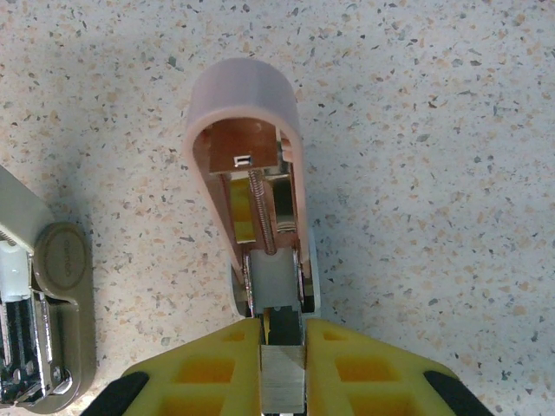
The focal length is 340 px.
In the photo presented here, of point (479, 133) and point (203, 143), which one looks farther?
point (479, 133)

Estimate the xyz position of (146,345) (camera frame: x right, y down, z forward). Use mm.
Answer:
(-49, 49, 124)

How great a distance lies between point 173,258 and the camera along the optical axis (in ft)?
0.412

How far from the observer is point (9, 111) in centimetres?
13.2

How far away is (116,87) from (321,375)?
0.126 meters

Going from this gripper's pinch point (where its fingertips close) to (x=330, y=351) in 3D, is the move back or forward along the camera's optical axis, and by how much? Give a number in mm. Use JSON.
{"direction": "back", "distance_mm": 22}

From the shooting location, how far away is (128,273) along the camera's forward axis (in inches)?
4.96

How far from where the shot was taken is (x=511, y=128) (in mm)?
122

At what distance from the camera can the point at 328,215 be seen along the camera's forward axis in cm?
12.4

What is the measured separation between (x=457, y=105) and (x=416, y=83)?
0.017m

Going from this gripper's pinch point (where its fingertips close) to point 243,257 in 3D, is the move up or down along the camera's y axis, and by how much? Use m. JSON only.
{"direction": "up", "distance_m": 0.022}

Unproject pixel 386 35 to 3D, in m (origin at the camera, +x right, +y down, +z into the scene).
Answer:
(0.040, -0.066, 0.126)

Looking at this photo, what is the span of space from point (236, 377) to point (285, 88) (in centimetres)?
5.4

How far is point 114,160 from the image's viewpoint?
0.129 meters

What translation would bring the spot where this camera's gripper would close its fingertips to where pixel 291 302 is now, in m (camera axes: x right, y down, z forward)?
(0.002, -0.008, 0.005)

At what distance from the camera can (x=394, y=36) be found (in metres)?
0.126

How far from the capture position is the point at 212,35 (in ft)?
0.425

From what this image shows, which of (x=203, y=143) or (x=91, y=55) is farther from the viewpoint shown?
(x=91, y=55)

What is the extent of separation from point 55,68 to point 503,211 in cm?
17.8

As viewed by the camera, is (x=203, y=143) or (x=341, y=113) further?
(x=341, y=113)

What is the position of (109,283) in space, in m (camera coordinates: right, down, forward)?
(-0.063, 0.027, 0.126)

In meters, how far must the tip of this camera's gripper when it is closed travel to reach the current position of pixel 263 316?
0.009

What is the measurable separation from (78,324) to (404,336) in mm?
115

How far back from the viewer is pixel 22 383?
0.112 m
